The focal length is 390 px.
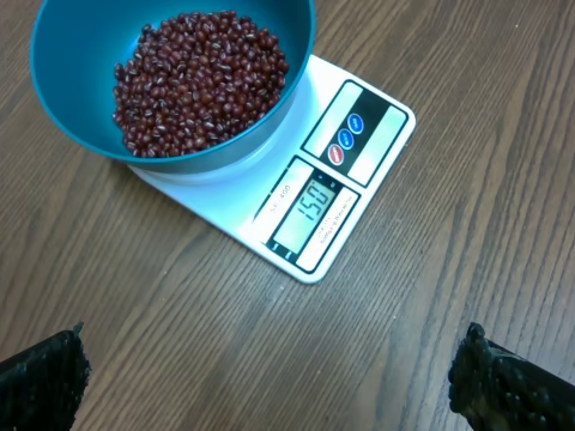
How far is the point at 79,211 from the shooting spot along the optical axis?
306mm

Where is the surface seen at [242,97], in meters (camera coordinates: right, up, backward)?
(-0.030, 0.077, -0.255)

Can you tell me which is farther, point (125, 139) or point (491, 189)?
point (491, 189)

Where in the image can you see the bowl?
(73, 96)

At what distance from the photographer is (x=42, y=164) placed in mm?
320

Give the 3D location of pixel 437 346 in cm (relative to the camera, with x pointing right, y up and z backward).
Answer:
(10.0, -8.8, -26.2)

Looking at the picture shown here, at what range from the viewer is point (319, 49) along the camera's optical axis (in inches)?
12.97

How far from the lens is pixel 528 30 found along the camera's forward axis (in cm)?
32.1

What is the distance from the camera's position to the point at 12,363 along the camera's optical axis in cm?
7.2

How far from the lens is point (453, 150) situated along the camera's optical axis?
0.298m

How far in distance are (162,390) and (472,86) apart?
0.326 m

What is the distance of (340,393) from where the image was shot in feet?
0.847

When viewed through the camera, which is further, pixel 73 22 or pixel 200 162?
pixel 73 22

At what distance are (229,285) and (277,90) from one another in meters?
0.142

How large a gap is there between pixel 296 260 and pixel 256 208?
0.046m

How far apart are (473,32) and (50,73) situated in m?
0.318

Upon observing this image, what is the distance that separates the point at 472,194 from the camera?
288mm

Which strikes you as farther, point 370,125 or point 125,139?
point 370,125
